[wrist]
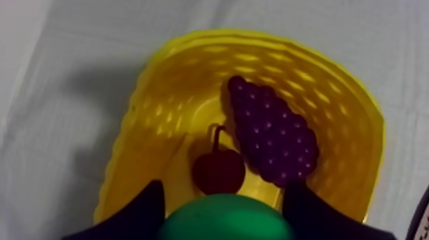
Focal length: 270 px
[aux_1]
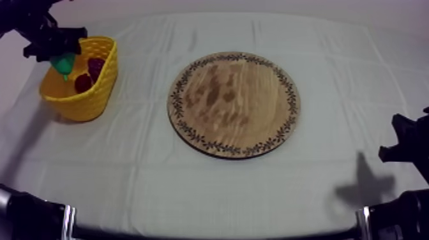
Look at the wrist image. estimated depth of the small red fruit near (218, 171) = 25.8 cm
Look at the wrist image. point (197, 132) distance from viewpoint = 28.2 cm
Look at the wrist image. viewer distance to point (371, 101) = 19.2 cm
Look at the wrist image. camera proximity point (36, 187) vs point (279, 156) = Point (279, 156)
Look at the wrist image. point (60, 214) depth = 29.9 cm
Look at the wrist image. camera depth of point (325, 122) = 24.4 cm
